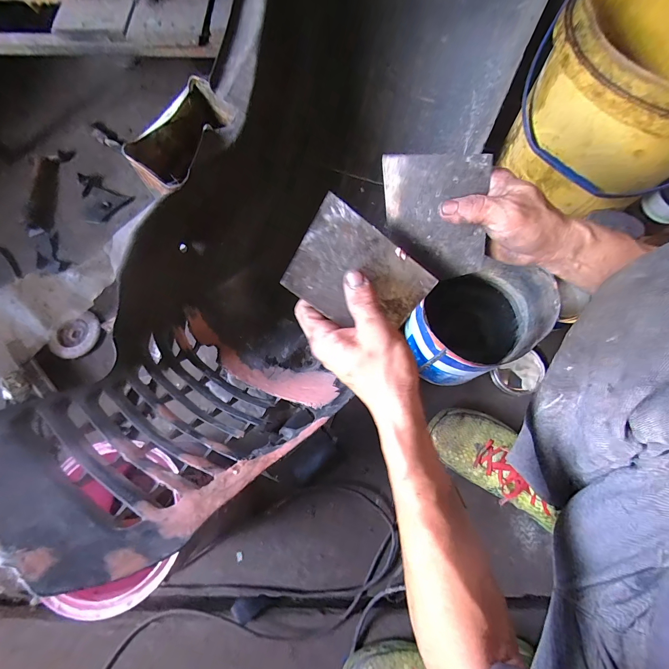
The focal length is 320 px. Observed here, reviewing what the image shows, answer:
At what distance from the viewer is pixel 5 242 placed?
2.405 ft

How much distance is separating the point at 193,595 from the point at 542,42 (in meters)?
0.933

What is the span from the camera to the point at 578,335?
248 mm

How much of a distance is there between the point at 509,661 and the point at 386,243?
0.327 m

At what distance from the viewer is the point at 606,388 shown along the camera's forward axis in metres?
0.231

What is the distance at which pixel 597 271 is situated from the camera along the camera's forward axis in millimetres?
301

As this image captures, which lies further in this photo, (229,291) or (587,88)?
(229,291)

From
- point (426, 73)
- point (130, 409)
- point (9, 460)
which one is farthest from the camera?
point (426, 73)

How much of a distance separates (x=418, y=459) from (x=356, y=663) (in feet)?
1.302

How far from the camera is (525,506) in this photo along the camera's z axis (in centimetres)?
44.7

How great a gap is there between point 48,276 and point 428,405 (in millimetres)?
727

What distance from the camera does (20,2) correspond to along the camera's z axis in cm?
46.1

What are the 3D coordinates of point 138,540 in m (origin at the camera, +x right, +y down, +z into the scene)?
(-0.145, 0.153, 0.237)

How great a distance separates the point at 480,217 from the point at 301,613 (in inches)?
22.45

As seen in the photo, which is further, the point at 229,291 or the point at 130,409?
the point at 229,291

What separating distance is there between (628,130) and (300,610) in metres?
0.778

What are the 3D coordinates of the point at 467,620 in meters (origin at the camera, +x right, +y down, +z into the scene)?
(0.094, 0.202, 0.225)

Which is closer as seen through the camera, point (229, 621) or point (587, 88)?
point (587, 88)

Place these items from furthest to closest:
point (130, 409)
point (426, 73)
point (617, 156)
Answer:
1. point (426, 73)
2. point (617, 156)
3. point (130, 409)

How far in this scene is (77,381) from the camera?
0.557m

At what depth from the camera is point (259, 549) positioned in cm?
49.2

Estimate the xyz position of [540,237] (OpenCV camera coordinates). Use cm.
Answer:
(17.2, -8.1, 26.7)

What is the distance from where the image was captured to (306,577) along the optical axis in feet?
1.582
